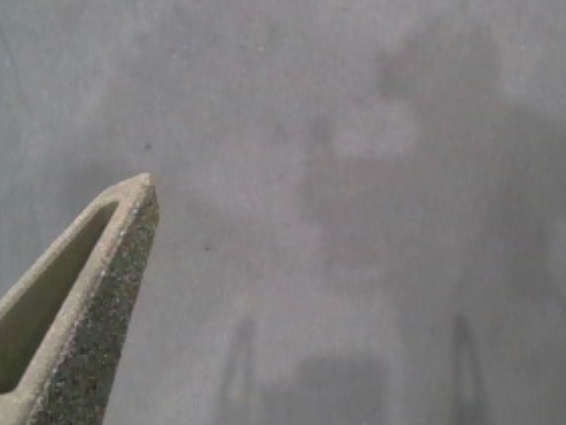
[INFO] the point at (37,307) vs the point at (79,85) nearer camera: The point at (37,307)
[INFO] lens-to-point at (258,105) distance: 33.4 cm
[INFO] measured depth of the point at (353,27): 33.8 cm
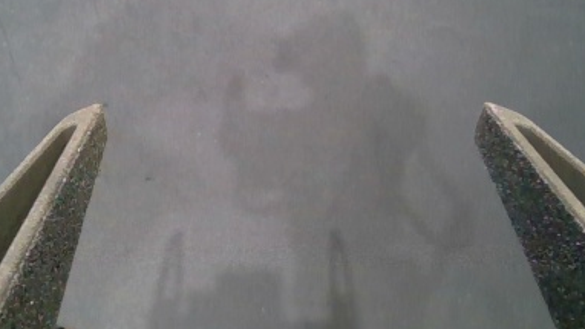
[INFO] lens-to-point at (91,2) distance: 33.9 cm
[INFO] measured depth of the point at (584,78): 36.8 cm
